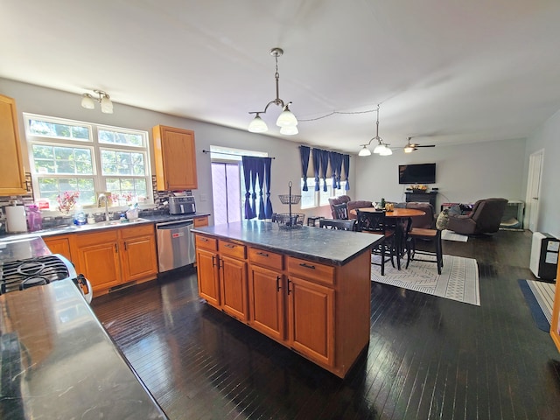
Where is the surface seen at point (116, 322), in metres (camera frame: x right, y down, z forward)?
(-1.64, 1.13, 2.44)

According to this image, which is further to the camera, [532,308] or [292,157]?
[292,157]

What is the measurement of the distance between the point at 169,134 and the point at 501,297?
491 cm

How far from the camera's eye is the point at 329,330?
1.66m

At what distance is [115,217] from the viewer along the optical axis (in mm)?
3551

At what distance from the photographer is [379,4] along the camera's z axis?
1.65 metres

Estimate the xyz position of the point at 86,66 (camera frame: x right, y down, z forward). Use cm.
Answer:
(-191, -142, 240)

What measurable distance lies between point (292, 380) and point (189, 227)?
2.72 metres

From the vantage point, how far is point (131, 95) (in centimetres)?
319

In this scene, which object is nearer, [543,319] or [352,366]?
[352,366]

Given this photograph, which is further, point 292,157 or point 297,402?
point 292,157

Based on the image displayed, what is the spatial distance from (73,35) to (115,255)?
2.32 meters

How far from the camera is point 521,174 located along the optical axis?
7.10 m

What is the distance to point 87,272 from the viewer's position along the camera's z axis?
2877 millimetres

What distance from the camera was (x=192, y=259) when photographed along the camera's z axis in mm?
3871

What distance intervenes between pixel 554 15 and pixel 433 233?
2.69 metres

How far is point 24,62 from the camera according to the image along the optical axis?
2.32m

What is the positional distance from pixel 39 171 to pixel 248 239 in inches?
114

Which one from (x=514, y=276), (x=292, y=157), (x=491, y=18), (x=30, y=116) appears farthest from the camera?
(x=292, y=157)

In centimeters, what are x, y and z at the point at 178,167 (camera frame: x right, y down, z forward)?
(-165, -69, 393)

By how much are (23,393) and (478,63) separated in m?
3.73

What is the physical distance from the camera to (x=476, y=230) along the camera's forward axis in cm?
580

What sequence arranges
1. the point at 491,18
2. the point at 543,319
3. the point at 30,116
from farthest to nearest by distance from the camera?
the point at 30,116 > the point at 543,319 > the point at 491,18
